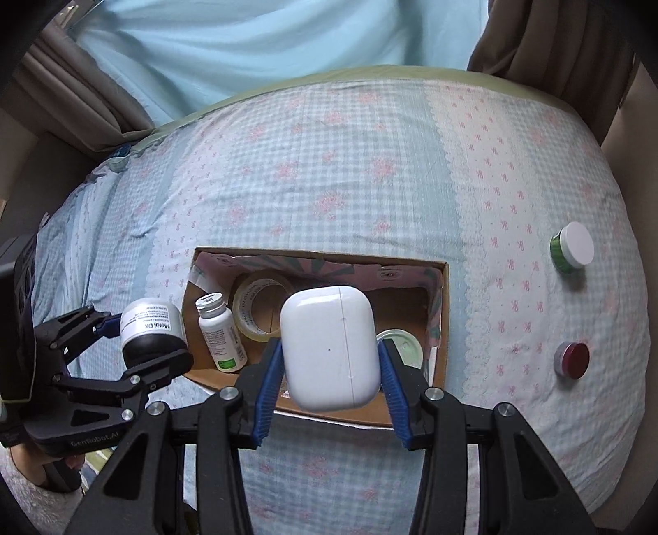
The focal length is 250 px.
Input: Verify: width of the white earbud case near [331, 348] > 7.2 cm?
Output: no
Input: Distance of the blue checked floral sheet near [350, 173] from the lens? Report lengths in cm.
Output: about 36.6 cm
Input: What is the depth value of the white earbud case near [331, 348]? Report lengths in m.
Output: about 0.089 m
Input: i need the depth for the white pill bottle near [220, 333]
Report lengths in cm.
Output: about 28.7 cm
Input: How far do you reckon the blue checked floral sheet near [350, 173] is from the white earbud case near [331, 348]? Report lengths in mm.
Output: about 337 mm
